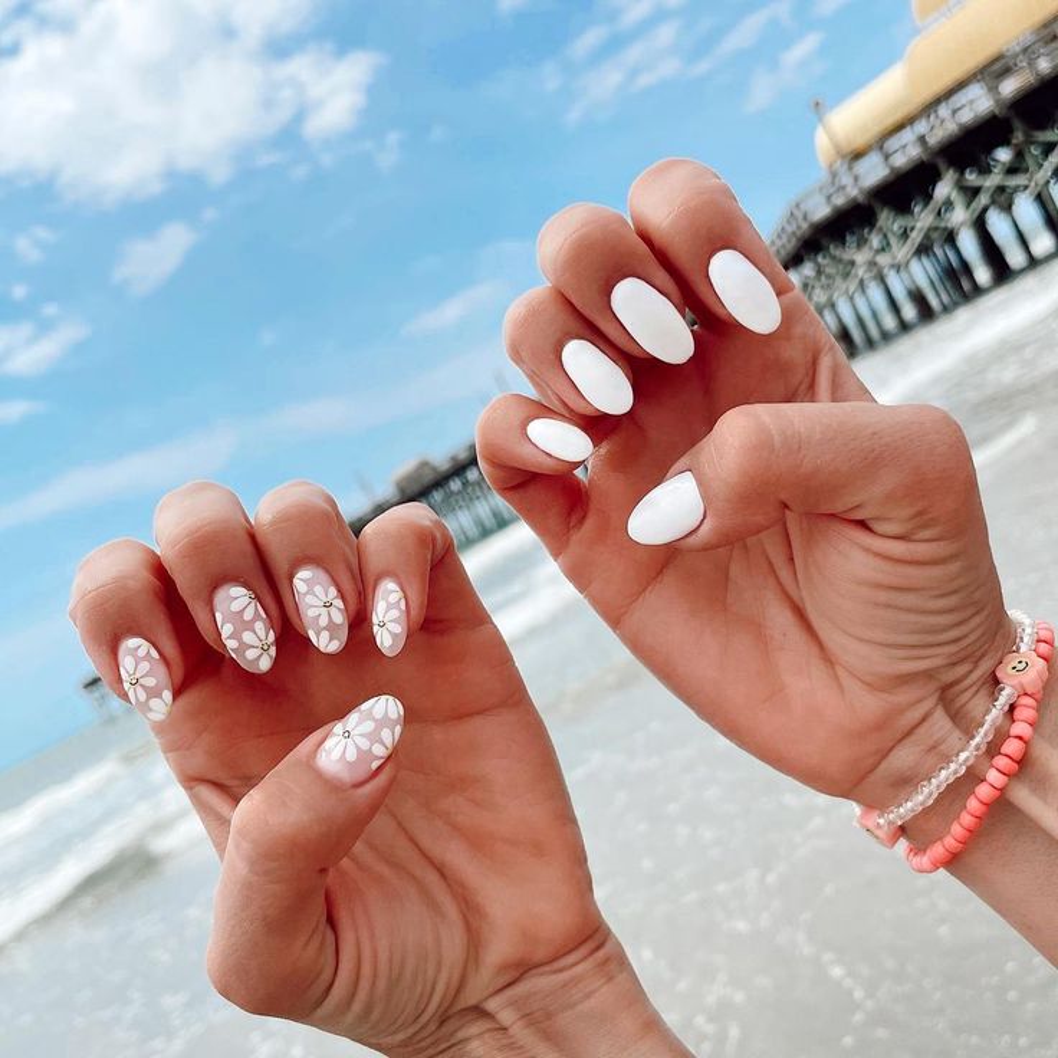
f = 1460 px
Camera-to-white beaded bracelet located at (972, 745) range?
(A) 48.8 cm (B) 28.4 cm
(B) 28.4 cm
